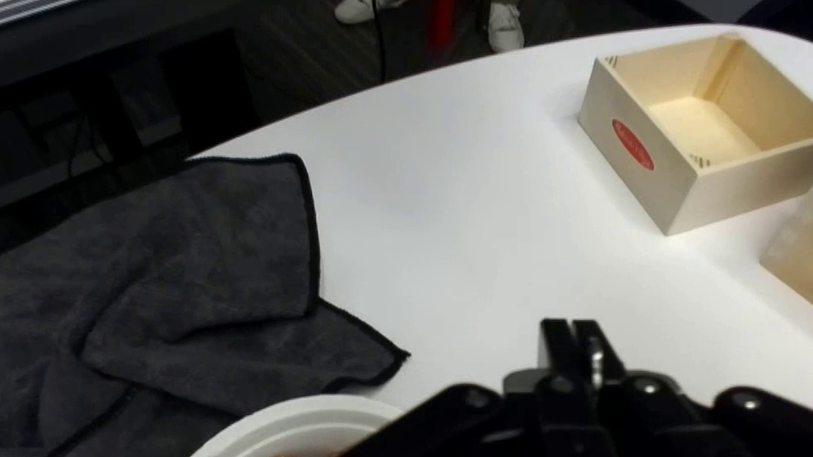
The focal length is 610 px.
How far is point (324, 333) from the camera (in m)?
0.365
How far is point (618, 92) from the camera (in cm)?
43.7
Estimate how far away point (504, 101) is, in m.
0.509
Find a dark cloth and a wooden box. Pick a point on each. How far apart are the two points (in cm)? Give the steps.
Dark cloth: at (145, 324), depth ≈ 34.0 cm
Wooden box: at (717, 141), depth ≈ 49.4 cm
Gap across the image ≈ 41.3 cm
Depth gap = 49.4 - 34.0 = 15.4 cm
Straight-line distance = √(gap across the image² + depth gap²) = √(41.3² + 15.4²) = 44.1 cm
